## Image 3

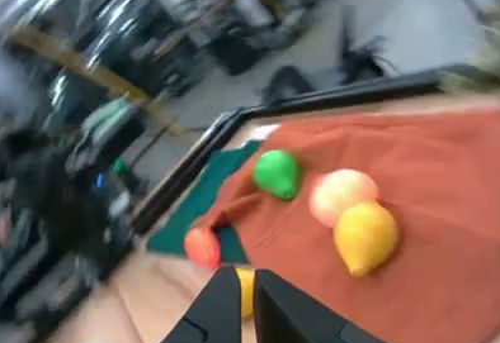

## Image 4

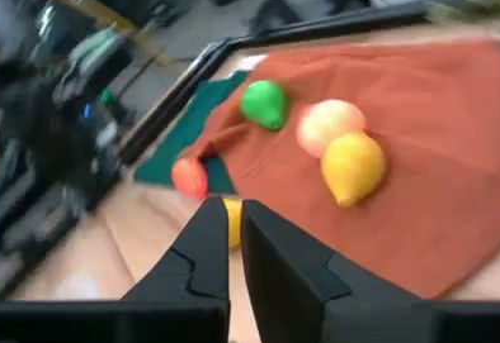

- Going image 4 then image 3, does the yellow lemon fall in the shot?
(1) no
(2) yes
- 2
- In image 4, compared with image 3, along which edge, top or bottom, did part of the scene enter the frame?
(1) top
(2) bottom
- 2
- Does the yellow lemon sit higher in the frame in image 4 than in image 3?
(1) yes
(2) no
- 1
